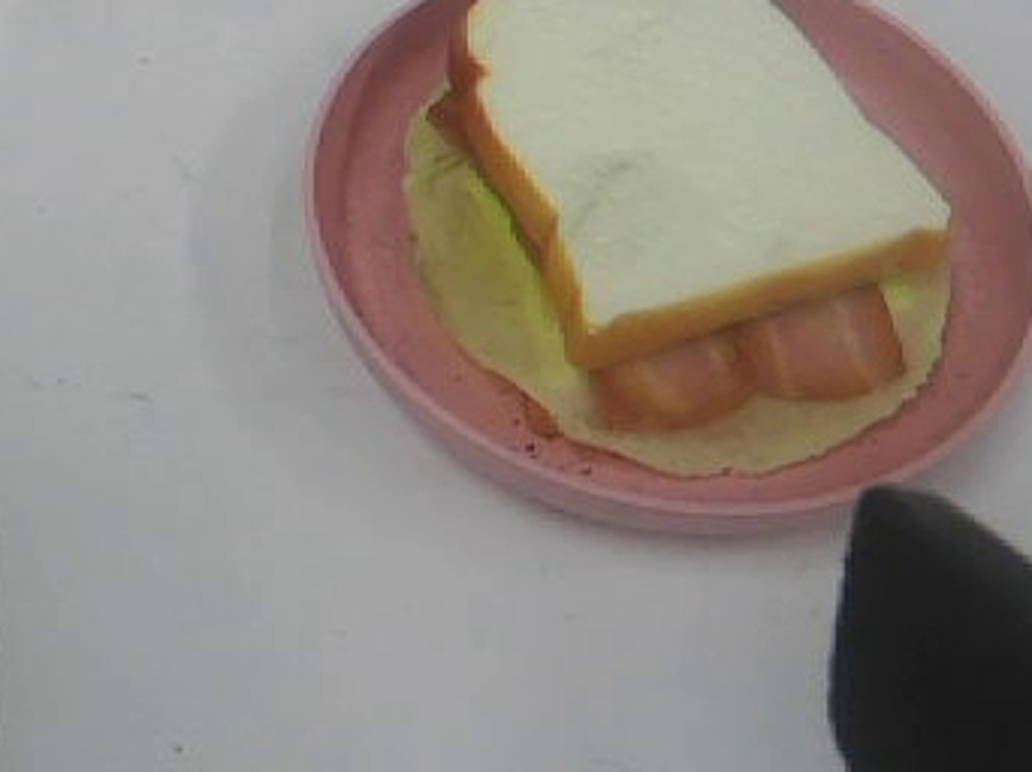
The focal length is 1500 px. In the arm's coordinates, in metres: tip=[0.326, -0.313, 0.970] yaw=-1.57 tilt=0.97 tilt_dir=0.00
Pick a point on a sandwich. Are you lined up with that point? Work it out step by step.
Sandwich: pixel (692, 146)
Where the gripper would land, going straight down: below the image
Gap right in the image ≈ 0.083 m
Gap up in the image ≈ 0.207 m
Image right, in the arm's axes = (cos(yaw), sin(yaw)) = (cos(-1.57), sin(-1.57)) = (0.001, -1.000)
Image up, in the arm's axes = (-sin(yaw), cos(yaw)) = (1.000, 0.001)
Move = gap right × image right + gap up × image up = 0.083 × (0.001, -1.000) + 0.207 × (1.000, 0.001) = (0.207, -0.083) m
Goal = tip + move = (0.326, -0.313) + (0.207, -0.083) = (0.533, -0.396) m
Length of the move = √(0.207² + (-0.083)²) = 0.223 m
Lined up (within 0.02 m)? 0.223 ≥ 0.02, so no
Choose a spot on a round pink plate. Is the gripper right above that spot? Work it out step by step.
Round pink plate: pixel (363, 188)
Where the gripper would land, going straight down: below the image
Gap right in the image ≈ -0.008 m
Gap up in the image ≈ 0.222 m
Image right, in the arm's axes = (cos(yaw), sin(yaw)) = (cos(-1.57), sin(-1.57)) = (0.001, -1.000)
Image up, in the arm's axes = (-sin(yaw), cos(yaw)) = (1.000, 0.001)
Move = gap right × image right + gap up × image up = -0.008 × (0.001, -1.000) + 0.222 × (1.000, 0.001) = (0.222, 0.008) m
Goal = tip + move = (0.326, -0.313) + (0.222, 0.008) = (0.548, -0.305) m
Length of the move = √(0.222² + 0.008²) = 0.222 m
Lined up (within 0.02 m)? 0.222 ≥ 0.02, so no
